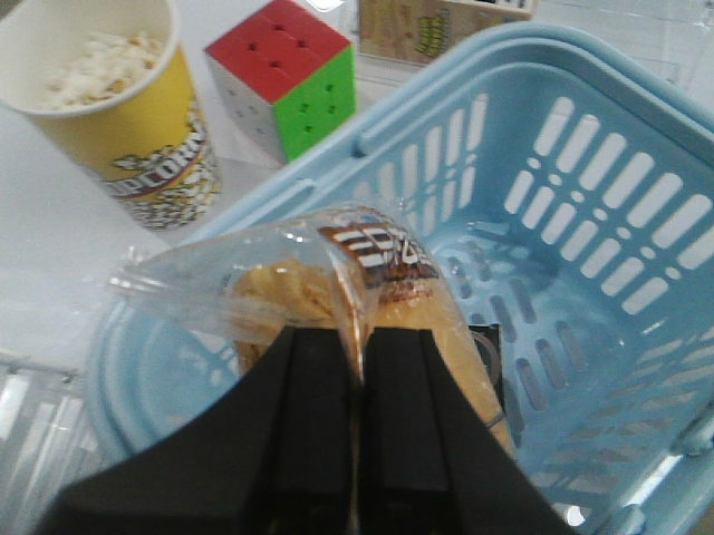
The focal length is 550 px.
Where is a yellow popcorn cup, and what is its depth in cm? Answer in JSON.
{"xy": [140, 139], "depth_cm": 36.2}
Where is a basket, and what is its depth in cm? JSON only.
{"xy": [549, 167], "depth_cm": 37.3}
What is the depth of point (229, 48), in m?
0.45
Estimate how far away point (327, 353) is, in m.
0.11
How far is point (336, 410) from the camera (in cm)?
8.8
